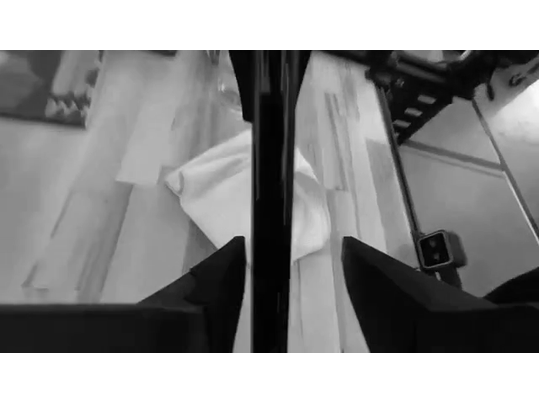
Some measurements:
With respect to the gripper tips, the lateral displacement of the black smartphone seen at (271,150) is 0.4 in left.
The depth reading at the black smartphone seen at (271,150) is 3.0 in.
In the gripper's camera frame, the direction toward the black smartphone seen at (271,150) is up.
